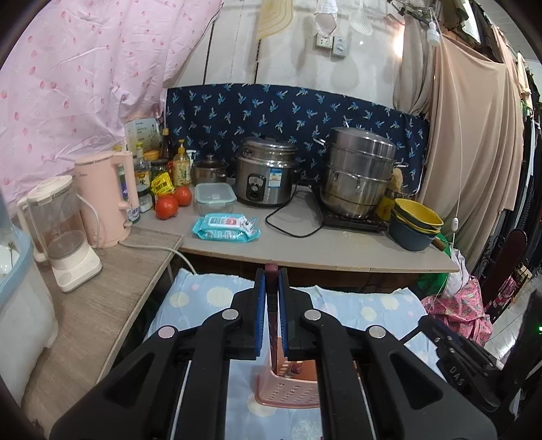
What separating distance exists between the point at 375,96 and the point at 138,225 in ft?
4.336

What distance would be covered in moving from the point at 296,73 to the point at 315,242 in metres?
0.885

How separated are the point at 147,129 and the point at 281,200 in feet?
2.466

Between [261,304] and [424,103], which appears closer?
[261,304]

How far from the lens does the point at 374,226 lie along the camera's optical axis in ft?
2.468

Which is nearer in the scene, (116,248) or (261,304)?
(261,304)

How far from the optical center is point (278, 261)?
1.859ft

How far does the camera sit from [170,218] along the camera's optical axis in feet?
2.225

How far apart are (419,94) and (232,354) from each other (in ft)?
4.353

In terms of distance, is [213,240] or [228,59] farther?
[228,59]

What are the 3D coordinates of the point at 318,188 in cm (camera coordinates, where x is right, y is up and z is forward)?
(22.9, 15.6, 100.2)

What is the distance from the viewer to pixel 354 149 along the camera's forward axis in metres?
0.648

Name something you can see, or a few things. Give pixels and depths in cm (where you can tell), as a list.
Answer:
- pink basket (288, 393): 20.4 cm
- dark red chopstick (272, 305)

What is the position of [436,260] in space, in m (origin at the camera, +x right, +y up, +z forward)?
(0.670, -0.168, 0.641)

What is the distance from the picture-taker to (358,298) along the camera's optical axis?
0.490 metres

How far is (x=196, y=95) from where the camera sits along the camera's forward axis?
0.880m

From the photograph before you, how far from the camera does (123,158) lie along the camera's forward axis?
398mm

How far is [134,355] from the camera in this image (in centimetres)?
4.9
